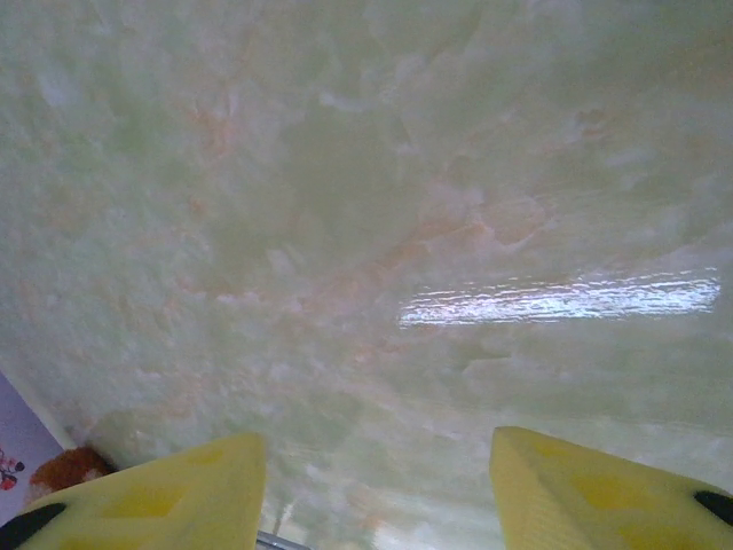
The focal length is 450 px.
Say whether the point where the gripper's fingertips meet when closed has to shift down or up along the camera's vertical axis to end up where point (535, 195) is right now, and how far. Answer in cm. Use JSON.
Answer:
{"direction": "up", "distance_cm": 6.4}

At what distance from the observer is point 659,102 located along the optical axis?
0.123 metres

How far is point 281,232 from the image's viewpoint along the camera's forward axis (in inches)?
8.51

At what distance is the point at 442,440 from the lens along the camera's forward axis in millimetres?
236

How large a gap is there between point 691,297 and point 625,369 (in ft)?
0.123

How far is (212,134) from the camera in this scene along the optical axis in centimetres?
20.6

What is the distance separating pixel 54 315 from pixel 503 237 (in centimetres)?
42.0

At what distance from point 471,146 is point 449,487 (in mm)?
194

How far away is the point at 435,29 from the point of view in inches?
5.51

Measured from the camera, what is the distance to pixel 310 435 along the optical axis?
29.7 centimetres

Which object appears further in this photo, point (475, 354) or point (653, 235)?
point (475, 354)

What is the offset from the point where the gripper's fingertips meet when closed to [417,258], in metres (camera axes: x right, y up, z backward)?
(0.018, 0.044, -0.093)

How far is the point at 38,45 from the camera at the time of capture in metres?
0.231

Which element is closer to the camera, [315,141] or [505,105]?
[505,105]

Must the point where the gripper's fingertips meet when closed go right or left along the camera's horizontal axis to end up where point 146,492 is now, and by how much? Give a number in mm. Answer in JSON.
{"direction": "left", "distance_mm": 38}

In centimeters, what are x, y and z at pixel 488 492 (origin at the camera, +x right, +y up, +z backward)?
(6.4, -11.7, -24.0)

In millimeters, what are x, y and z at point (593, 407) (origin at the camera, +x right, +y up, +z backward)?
(92, -54, -182)

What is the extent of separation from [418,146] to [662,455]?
0.157 meters

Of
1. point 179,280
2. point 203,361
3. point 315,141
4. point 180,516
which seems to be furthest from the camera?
point 203,361

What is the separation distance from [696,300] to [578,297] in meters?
0.035

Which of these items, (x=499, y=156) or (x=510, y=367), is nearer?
(x=499, y=156)

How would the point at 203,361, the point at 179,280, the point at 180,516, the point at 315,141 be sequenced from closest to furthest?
the point at 180,516 < the point at 315,141 < the point at 179,280 < the point at 203,361

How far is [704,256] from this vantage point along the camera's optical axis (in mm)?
136

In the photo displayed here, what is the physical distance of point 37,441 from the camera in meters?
0.670

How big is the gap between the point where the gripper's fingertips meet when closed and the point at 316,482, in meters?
0.264

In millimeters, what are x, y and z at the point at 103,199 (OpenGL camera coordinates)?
(-165, 47, -274)

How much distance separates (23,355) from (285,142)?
506 mm
